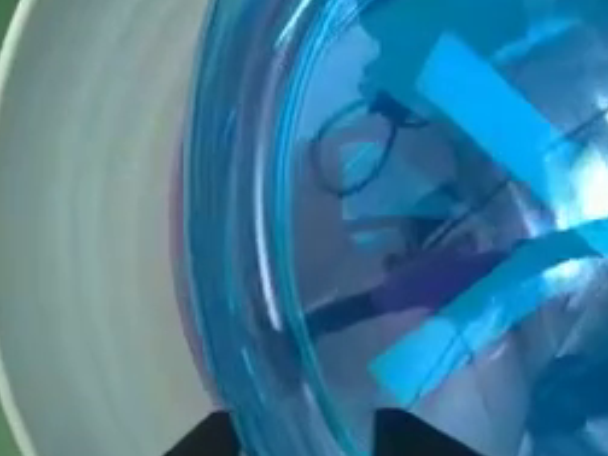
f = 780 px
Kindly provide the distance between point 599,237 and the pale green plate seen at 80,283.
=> about 109 millimeters
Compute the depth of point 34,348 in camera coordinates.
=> about 163 millimeters
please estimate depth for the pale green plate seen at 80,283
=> about 166 millimeters
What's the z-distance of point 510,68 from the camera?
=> about 165 millimeters
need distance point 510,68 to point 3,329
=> about 117 millimeters
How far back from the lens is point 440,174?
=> about 163 millimeters
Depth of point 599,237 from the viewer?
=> about 167 millimeters
